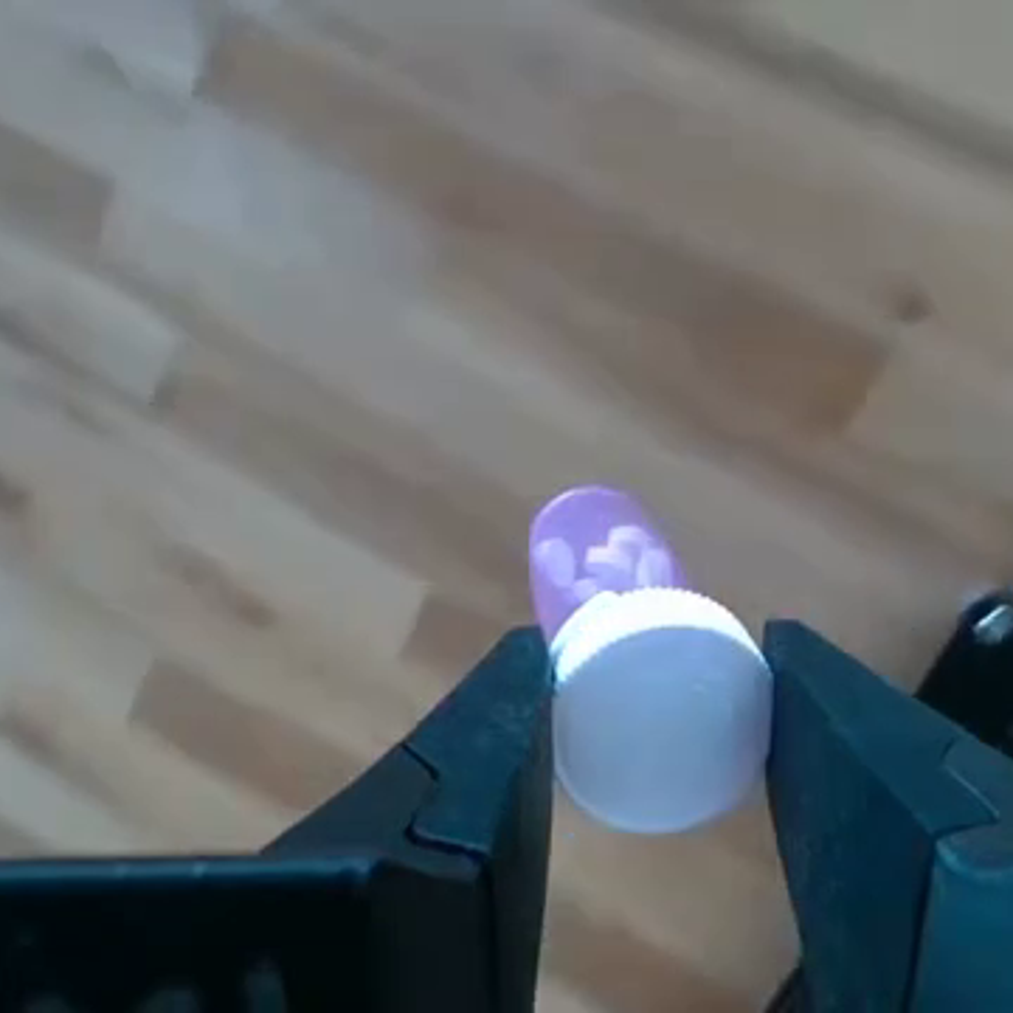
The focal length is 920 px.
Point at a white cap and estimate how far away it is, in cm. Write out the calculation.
Location: (659, 713)
Endpoints: (661, 589), (661, 831)
Apparent span = 831 − 589 = 242 px
Actual span ≈ 2.8 cm
Distance = focal length × actual span ÷ apparent span = 920 × 2.8 ÷ 242 = 10.6 cm
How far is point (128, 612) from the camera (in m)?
0.409
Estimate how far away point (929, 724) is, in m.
0.078
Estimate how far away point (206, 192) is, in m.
0.369
